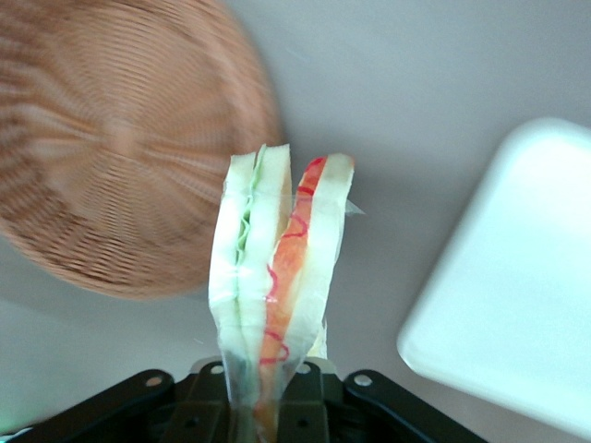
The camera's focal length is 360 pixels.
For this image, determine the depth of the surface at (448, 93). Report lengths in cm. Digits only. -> 28.6
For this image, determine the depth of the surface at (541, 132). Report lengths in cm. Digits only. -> 28.4
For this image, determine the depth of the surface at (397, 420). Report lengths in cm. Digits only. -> 9.2
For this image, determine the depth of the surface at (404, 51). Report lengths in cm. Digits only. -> 27.9
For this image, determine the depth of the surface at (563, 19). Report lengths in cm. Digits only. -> 25.7
